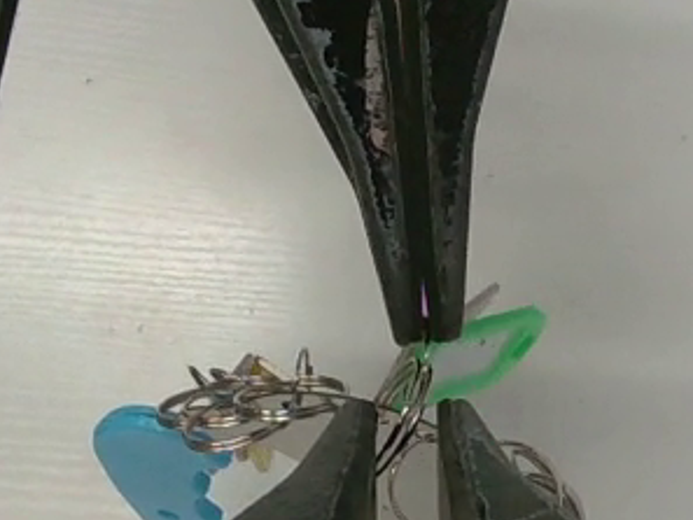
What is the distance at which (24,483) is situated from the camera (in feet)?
1.040

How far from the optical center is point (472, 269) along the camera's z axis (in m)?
0.340

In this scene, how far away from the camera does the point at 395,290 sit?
0.476ft

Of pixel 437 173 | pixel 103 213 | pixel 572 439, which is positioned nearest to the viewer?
pixel 437 173

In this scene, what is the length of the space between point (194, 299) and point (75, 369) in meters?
0.048

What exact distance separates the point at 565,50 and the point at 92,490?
246 mm

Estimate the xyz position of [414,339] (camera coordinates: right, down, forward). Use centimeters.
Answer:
(1.1, 1.3, 15.0)

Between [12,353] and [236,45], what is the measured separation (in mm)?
144

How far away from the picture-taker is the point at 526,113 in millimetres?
359

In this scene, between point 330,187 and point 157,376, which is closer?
point 157,376

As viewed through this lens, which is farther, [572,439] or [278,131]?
[278,131]

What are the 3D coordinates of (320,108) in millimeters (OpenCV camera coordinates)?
(-3, -21, 129)

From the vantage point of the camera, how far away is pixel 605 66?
0.365 m

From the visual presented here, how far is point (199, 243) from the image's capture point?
13.47 inches

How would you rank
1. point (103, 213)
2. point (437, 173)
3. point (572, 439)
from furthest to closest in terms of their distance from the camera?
point (103, 213) > point (572, 439) > point (437, 173)

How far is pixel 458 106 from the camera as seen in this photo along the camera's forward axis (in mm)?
127

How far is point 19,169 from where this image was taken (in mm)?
350

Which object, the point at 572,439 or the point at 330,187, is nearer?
the point at 572,439

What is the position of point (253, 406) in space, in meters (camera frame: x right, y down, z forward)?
(-0.018, 0.029, 0.181)

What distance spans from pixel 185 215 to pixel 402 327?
20.9 cm

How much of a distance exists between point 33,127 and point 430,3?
0.886 feet

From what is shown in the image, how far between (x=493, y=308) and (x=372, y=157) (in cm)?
21.2

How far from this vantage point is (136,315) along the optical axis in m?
0.334
